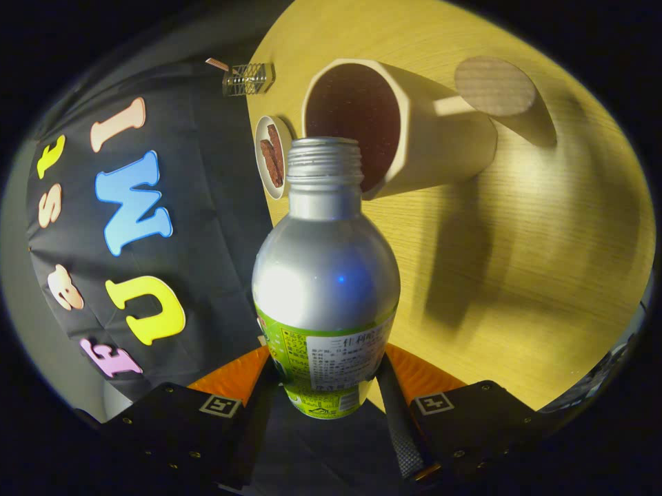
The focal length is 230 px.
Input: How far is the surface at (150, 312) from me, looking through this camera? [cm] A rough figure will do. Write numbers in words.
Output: Sixty-one centimetres
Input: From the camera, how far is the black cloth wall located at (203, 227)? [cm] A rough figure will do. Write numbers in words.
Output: Sixty-six centimetres
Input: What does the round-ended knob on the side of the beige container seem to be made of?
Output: Light-colored wood
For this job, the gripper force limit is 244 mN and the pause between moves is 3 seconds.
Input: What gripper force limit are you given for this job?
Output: 244 mN
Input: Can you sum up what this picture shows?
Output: A wide-angle view shows your gripper holding an open silver bottle near a beige container on a wooden table, with colorful letters on black cloth nearby.
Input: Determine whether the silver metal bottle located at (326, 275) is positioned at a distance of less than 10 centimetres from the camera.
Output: Yes
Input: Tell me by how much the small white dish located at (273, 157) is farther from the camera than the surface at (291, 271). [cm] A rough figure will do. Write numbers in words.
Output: Thirty-seven centimetres
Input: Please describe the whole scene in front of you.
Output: You are holding a silver bottle with a green label between your gripper's jaws, above a yellowish wooden table. On the table are a large beige mug-like container, a small white dish with reddish-brown pieces in it, and a small metal mesh object. Colorful cut-out letters are laid out on black cloth to the left.
